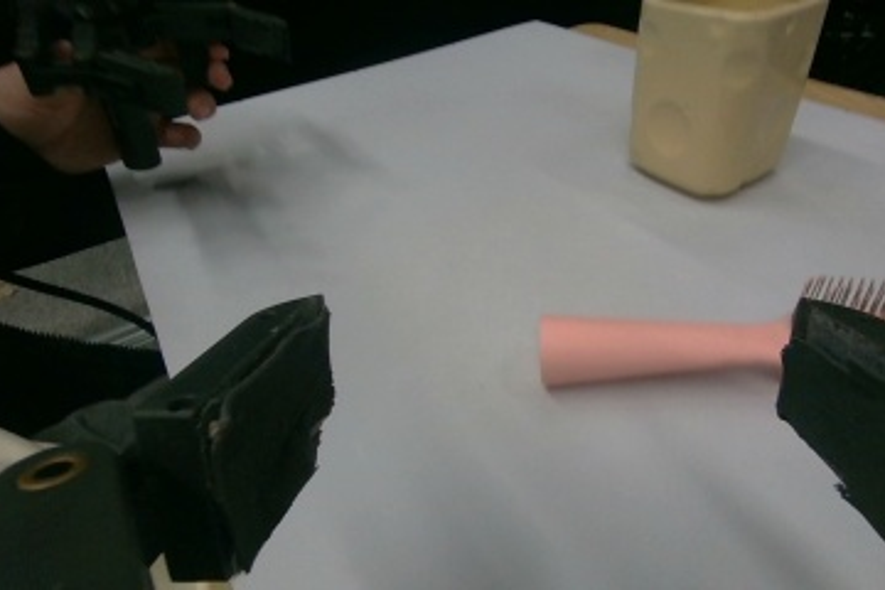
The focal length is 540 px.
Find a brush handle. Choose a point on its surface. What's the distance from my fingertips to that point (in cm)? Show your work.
Where the fingertips would meet: at (542, 325), depth ≈ 11.2 cm
Brush handle: at (598, 350), depth ≈ 21.8 cm
Forward = object depth - fingertip depth = 21.8 - 11.2 = 10.6 cm
Right of the fingertips ≈ 3.1 cm
Down from the fingertips ≈ 1.6 cm
Distance = √(forward² + right² + down²) = √(10.6² + 3.1² + 1.6²) = 11.2 cm
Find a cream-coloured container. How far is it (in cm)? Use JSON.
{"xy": [723, 60], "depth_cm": 28.0}
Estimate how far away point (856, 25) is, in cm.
161.1
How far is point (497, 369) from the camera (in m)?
0.245
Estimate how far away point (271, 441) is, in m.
0.072
